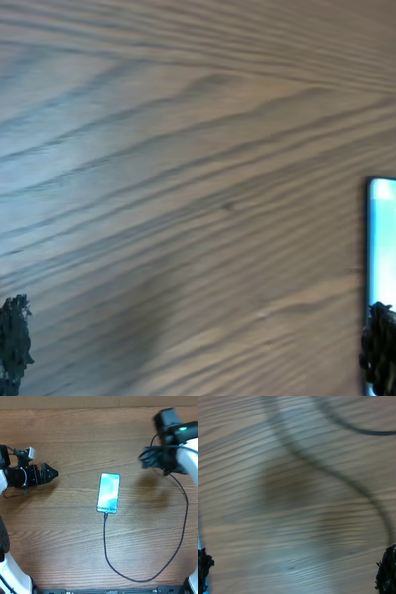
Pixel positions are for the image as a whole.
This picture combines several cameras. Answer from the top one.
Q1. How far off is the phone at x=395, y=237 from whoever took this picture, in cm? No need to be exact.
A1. 26 cm

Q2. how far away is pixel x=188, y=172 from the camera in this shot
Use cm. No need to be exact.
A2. 16 cm

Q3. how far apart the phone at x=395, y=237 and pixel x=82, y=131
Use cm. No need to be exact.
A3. 24 cm

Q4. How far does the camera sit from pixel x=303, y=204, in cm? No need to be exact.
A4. 21 cm

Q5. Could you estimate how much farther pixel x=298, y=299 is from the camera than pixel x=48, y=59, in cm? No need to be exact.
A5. 8 cm

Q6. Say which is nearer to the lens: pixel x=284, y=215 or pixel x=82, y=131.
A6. pixel x=82, y=131

